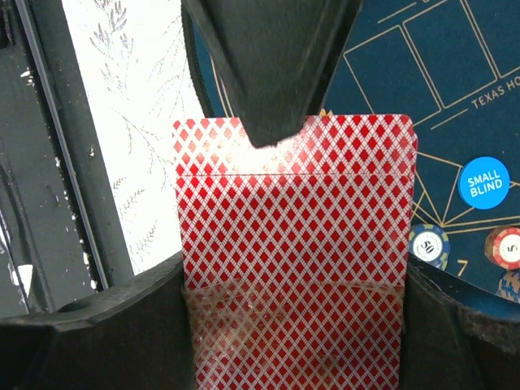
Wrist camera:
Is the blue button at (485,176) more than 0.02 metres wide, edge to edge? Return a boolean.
True
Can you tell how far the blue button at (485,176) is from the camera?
0.335 metres.
